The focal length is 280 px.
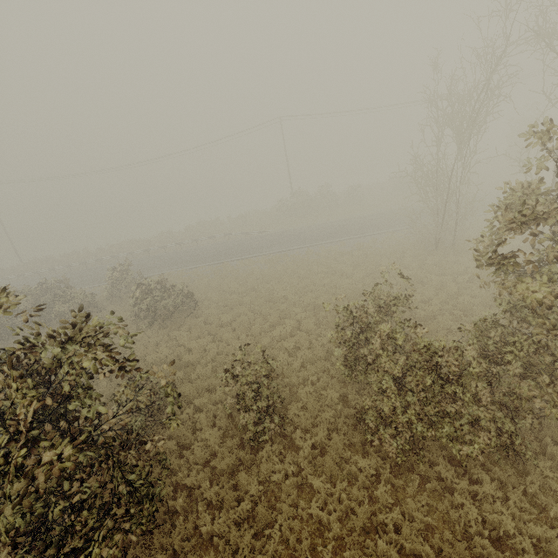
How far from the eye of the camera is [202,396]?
36.6ft

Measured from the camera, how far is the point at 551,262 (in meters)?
5.13

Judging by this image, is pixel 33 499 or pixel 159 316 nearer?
pixel 33 499

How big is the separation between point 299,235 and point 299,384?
1962 cm

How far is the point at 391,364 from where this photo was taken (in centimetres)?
683

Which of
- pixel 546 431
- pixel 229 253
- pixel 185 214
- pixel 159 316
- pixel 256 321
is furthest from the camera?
pixel 185 214

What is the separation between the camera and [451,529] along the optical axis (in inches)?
248

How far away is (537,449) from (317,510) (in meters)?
5.67

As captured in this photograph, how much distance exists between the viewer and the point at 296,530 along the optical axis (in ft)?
22.4

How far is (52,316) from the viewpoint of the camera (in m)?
18.6

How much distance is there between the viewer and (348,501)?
6.88 meters

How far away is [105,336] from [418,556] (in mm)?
7955

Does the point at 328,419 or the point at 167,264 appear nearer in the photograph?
the point at 328,419

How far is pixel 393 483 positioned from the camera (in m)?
7.34

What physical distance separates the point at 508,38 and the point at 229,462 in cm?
2069

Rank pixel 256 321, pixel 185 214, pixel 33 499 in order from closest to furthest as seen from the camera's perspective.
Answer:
pixel 33 499 < pixel 256 321 < pixel 185 214

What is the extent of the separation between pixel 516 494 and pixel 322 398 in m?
5.39

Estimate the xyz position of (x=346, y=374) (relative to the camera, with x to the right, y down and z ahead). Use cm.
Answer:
(203, 287, 839)

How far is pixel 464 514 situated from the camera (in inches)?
245

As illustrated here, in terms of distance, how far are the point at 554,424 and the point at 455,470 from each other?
3.31 m

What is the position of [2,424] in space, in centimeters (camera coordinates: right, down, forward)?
(-410, 215, 413)

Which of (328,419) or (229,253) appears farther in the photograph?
(229,253)

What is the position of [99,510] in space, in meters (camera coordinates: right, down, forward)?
(-3.31, 4.27, 5.15)
